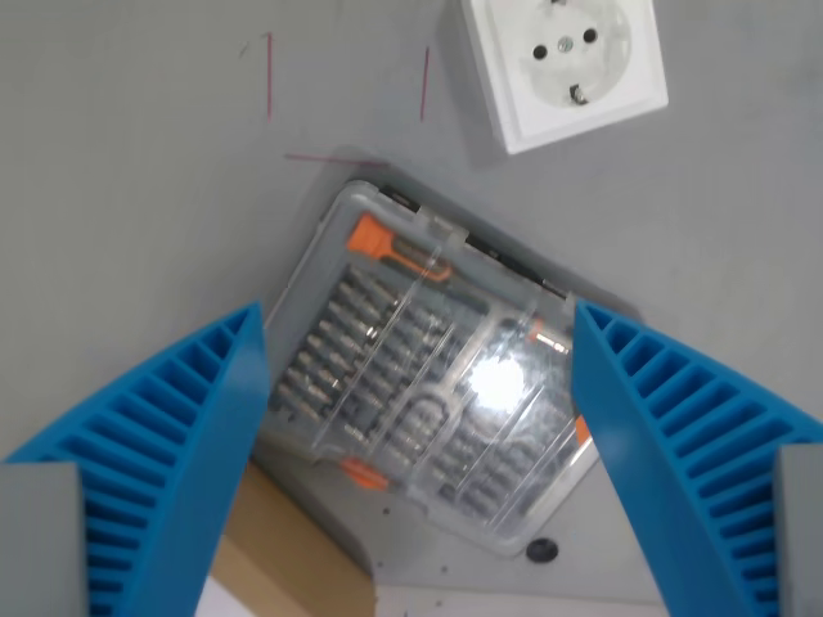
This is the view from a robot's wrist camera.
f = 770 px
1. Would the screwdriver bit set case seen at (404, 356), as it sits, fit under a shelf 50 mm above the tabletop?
Yes.
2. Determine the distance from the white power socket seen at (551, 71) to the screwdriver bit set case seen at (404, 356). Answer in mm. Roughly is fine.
Around 142 mm.
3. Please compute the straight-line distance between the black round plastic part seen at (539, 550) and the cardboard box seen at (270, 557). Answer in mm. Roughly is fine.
Around 152 mm.
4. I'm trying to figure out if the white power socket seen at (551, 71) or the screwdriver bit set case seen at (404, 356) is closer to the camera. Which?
The white power socket.
